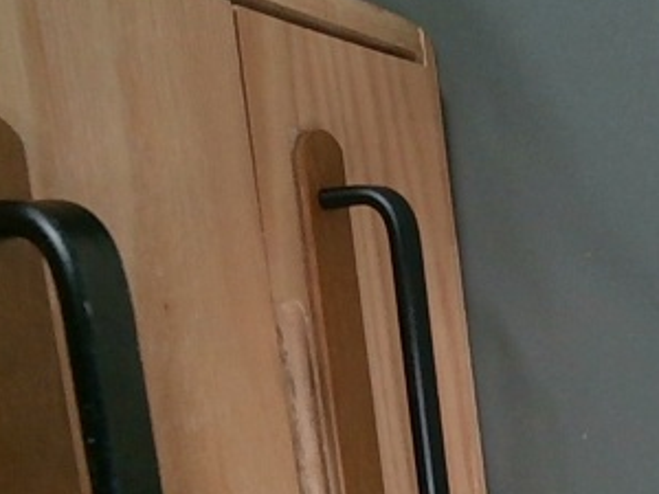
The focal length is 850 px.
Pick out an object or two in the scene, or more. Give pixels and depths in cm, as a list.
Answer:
- matching handle [422, 424]: 29.1 cm
- long black bar handle [110, 466]: 15.9 cm

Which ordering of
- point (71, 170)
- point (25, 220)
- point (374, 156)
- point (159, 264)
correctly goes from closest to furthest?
point (25, 220) → point (71, 170) → point (159, 264) → point (374, 156)

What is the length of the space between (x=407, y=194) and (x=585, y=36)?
0.362 ft

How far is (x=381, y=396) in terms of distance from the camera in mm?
328

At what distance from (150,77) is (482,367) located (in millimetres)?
248

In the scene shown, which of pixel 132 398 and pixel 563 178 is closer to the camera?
pixel 132 398

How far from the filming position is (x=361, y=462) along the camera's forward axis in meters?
0.304

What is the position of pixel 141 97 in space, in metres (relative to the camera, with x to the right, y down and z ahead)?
(-0.049, -0.038, 0.232)

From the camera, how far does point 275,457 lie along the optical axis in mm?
263

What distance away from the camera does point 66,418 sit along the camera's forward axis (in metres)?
0.188

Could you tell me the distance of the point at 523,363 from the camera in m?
0.410

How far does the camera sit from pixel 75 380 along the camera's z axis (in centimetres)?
16.1

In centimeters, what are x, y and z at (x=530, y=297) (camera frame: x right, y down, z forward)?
(9.8, 2.5, 40.7)

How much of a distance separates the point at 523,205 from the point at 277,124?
0.528ft

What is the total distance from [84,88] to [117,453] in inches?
3.78

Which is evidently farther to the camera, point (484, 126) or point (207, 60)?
point (484, 126)

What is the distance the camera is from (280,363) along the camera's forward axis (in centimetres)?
27.3

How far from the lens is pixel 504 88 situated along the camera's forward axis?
16.02 inches
